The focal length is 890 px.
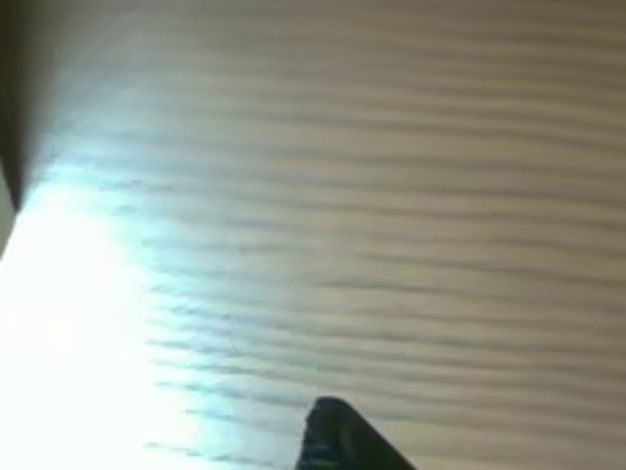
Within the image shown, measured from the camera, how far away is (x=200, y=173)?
16.9 centimetres

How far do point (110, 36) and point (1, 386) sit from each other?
0.255 ft

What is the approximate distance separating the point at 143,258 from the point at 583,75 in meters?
0.089

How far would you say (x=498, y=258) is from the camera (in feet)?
0.607

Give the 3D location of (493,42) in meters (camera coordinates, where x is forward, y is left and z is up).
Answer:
(0.167, -0.032, 0.035)

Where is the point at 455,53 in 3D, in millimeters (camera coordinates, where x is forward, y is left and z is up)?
(167, -25, 33)

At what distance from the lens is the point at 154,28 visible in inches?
6.15

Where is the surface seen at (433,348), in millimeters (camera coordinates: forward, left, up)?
(191, -23, -22)

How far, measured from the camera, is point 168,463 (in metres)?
0.193

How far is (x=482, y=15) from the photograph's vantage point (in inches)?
6.49

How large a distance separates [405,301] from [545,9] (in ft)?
0.202

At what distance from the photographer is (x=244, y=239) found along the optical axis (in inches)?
6.90

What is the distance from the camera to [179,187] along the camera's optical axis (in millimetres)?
169

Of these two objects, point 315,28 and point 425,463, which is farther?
point 425,463

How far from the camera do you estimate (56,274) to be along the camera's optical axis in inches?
6.78

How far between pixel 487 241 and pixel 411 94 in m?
0.034

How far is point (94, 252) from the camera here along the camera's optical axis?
172mm

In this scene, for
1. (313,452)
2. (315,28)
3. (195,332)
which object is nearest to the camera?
(313,452)

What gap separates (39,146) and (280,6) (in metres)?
0.052

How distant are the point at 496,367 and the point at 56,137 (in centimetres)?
10.1

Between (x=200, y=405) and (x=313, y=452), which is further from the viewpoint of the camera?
(x=200, y=405)

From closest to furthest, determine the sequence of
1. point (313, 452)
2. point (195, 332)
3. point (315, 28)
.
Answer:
point (313, 452), point (315, 28), point (195, 332)

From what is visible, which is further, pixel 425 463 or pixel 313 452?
pixel 425 463
